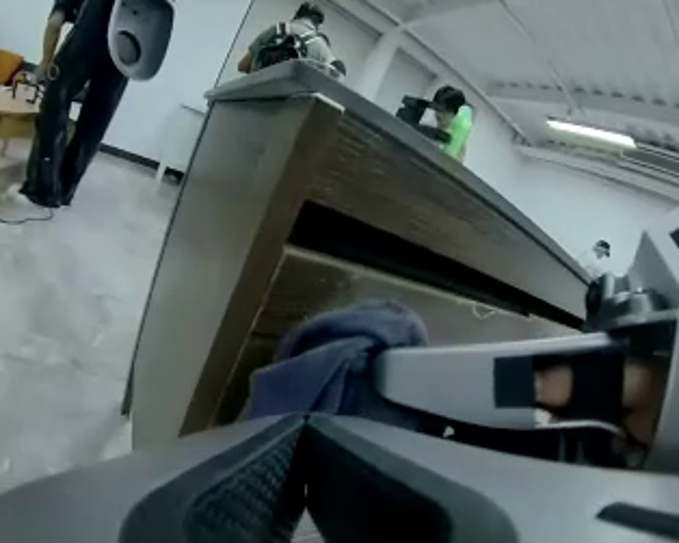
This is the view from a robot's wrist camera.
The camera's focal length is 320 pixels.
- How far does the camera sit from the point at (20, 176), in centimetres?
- Approx. 140 cm.
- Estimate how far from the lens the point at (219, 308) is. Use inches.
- Approx. 8 in.
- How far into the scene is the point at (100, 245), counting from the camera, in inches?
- Approx. 50 in.
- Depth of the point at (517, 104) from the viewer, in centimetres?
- Approx. 396 cm.
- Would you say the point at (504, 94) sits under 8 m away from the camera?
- Yes.
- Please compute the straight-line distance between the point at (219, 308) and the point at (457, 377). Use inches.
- Approx. 6 in.
